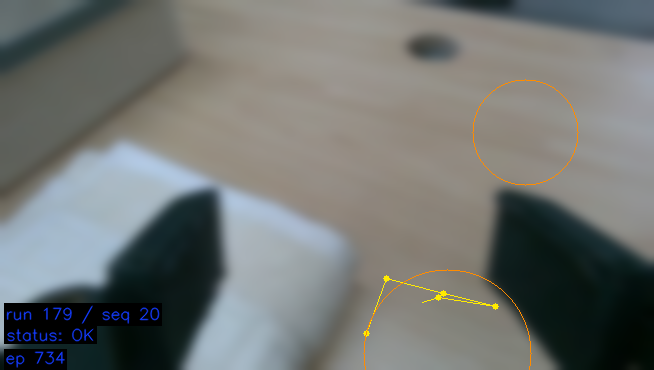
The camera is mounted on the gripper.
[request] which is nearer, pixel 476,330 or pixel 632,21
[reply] pixel 476,330
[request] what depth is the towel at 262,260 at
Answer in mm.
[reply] 181mm
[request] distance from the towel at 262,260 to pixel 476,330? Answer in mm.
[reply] 111mm
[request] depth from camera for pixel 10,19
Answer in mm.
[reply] 392mm
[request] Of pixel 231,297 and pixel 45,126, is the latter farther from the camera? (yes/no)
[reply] yes
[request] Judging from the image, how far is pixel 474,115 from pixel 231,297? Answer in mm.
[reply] 232mm
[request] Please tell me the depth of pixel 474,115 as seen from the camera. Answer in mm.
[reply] 310mm
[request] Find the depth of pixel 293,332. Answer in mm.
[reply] 166mm
